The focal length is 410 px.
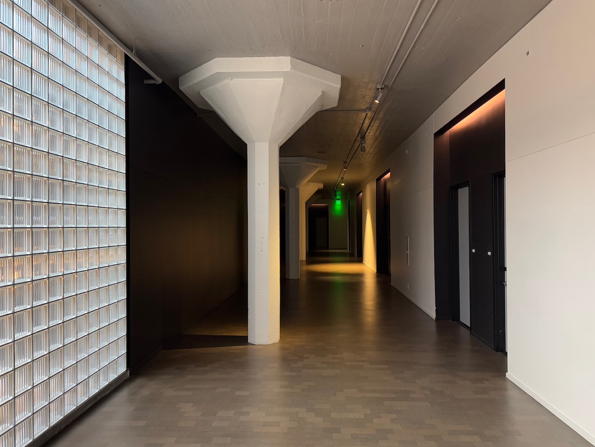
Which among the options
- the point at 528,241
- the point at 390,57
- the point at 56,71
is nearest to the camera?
the point at 56,71

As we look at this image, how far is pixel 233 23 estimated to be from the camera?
4.04m

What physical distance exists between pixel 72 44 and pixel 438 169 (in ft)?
19.2

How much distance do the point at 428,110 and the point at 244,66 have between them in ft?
12.1

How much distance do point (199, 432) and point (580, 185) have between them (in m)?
3.61

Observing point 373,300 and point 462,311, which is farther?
point 373,300

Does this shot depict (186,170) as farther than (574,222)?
Yes

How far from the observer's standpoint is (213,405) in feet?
12.5

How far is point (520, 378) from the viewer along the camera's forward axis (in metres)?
4.22

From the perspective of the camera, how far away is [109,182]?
4.11m

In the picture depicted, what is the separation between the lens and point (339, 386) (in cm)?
427

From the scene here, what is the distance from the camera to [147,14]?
3815 mm

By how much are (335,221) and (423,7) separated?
2705 centimetres

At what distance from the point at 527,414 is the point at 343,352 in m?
2.30

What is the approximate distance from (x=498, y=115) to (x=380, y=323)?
378cm

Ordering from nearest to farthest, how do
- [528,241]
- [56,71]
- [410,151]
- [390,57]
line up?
1. [56,71]
2. [528,241]
3. [390,57]
4. [410,151]

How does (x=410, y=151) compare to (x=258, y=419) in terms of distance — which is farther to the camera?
(x=410, y=151)

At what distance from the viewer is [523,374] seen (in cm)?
417

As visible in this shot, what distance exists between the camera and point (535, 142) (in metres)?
3.91

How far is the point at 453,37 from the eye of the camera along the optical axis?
4.31 m

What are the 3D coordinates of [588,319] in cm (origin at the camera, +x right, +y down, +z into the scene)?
(224, 74, 317)

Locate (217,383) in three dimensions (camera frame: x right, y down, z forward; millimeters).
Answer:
(-841, 1682, 4352)

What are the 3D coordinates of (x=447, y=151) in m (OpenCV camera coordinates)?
(2.68, -1.28, 7.34)
